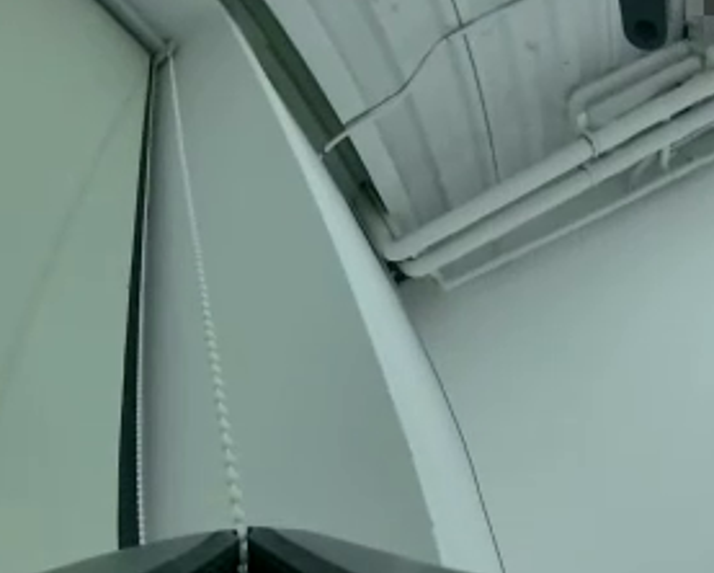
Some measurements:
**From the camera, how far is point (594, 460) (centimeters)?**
143.1

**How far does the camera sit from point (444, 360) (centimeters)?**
191.2

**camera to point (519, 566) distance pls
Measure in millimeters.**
1291

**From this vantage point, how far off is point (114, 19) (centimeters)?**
78.7

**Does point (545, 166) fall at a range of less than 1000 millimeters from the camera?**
No

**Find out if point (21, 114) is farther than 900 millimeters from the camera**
No

